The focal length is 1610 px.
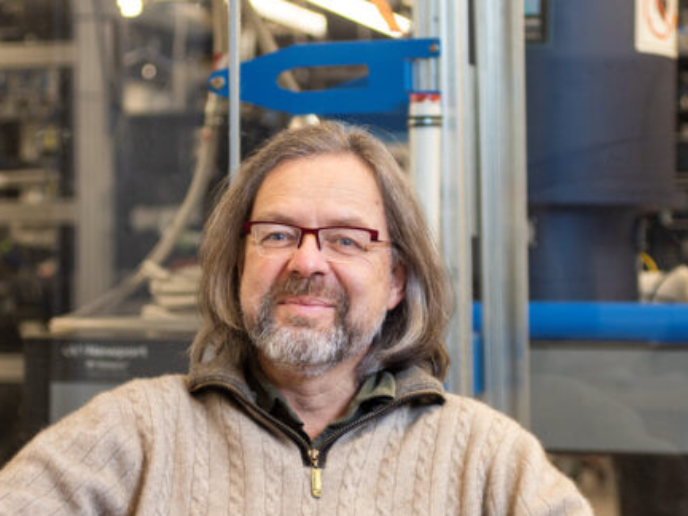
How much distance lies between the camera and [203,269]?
196 centimetres

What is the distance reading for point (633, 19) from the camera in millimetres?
2931

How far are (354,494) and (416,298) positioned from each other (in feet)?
0.92

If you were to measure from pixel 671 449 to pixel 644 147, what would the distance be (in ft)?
1.81

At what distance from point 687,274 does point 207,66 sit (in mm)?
3827

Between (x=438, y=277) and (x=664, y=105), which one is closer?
(x=438, y=277)

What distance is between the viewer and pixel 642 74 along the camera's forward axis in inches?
115

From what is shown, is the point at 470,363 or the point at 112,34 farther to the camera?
the point at 112,34

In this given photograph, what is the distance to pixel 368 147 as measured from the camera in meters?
1.95

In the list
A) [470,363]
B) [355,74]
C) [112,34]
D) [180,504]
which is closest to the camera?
[180,504]

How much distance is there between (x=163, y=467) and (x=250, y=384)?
6.3 inches

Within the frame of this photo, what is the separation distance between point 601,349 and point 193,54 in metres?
3.82

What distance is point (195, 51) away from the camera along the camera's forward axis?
6.46 meters

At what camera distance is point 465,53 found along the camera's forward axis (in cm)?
276

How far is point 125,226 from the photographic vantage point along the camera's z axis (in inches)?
236

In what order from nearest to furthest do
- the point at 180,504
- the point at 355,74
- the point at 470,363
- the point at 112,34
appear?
the point at 180,504
the point at 470,363
the point at 355,74
the point at 112,34

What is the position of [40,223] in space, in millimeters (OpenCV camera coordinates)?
(-1183, -133, 6297)

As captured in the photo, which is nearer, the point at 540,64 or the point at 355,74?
the point at 540,64

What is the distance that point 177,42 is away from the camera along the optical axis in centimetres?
643

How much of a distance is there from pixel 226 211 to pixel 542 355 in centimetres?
116

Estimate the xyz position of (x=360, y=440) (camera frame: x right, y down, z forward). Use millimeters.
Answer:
(19, 208, 1832)

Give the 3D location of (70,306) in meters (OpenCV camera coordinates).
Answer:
(-1.04, 0.18, 6.13)

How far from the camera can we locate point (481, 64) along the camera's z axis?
286 cm
